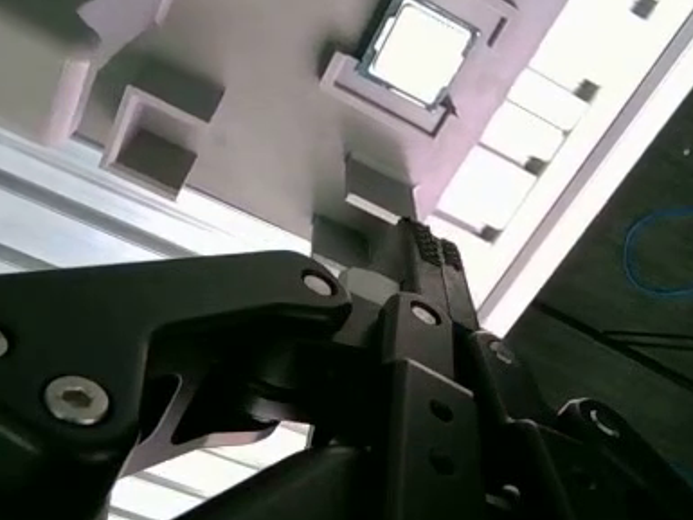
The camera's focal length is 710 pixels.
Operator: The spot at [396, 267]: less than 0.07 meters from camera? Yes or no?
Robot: No
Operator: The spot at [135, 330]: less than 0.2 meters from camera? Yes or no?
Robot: Yes
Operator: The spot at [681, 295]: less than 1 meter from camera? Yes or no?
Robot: No
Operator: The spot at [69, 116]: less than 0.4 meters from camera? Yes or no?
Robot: Yes
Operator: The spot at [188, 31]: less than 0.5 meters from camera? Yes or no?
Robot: Yes
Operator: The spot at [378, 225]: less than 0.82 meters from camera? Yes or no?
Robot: Yes
